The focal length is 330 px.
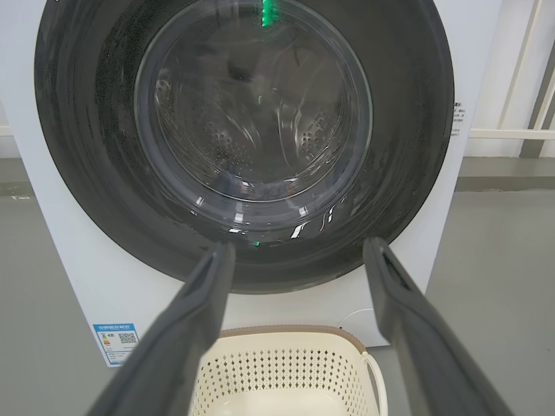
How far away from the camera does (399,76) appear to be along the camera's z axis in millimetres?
349

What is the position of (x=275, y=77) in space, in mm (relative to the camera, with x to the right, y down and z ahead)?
(-3, -164, 398)

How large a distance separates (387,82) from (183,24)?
24.0 cm

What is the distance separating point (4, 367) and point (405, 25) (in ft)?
2.852

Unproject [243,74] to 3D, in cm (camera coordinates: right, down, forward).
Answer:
(-4.2, -16.6, 39.6)

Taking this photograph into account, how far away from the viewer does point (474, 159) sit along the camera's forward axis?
4.502 ft

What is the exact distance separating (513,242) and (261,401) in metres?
0.873

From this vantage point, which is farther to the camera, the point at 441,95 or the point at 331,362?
the point at 331,362

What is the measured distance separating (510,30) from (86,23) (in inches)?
56.46

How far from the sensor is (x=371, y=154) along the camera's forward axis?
0.413 metres

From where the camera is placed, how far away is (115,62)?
0.358 metres

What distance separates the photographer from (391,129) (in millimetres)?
385

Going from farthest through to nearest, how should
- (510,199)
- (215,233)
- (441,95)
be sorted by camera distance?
(510,199)
(215,233)
(441,95)

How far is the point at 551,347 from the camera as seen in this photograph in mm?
613

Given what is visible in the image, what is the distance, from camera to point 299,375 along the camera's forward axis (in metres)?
0.562

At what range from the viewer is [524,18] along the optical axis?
1.087 meters

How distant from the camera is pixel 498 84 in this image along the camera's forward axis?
47.52 inches

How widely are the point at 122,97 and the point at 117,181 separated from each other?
0.102 m

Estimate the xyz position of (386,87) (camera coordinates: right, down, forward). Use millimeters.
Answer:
(128, -142, 362)

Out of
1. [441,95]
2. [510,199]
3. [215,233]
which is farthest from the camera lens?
[510,199]

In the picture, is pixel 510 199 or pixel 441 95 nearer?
pixel 441 95

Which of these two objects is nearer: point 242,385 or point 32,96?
point 32,96

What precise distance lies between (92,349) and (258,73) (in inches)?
24.26
